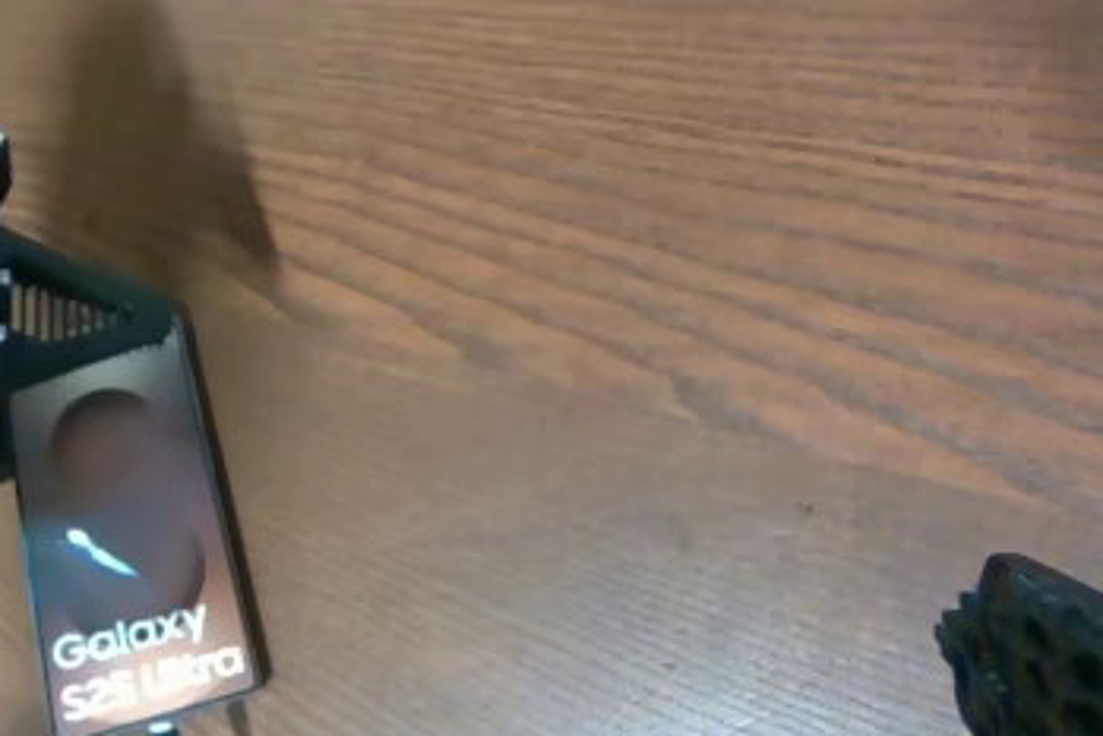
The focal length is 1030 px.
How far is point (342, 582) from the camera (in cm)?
37.6
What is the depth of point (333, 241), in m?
0.41
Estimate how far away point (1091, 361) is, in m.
0.26
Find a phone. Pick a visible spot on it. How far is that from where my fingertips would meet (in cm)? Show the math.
Where the fingertips would meet: at (408, 684), depth ≈ 9.5 cm
Phone: at (127, 522), depth ≈ 39.8 cm
Ahead = object depth − fingertip depth = 39.8 − 9.5 = 30.3 cm
Right of the fingertips ≈ -11.0 cm
Down from the fingertips ≈ 4.9 cm
Distance = √(ahead² + right² + down²) = √(30.3² + (-11.0)² + 4.9²) = 32.6 cm
